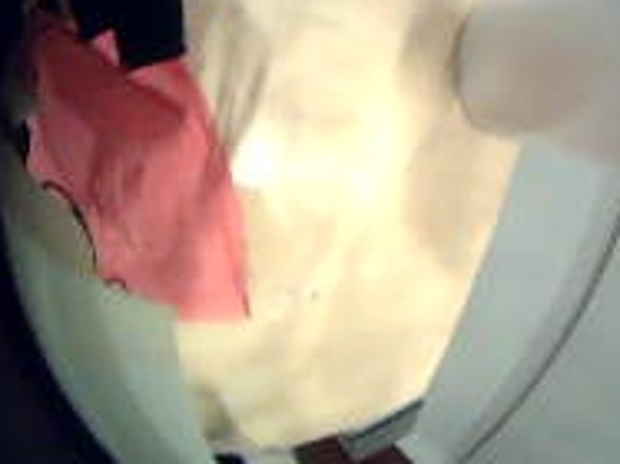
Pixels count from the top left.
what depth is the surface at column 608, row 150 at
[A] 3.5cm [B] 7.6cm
B
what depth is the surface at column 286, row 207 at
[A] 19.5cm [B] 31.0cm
A
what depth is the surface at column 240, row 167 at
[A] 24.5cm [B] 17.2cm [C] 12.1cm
B
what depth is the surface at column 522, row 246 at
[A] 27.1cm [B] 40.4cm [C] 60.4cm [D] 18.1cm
C
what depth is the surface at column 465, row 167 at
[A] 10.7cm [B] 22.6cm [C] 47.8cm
B
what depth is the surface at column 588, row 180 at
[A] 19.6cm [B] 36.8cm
B
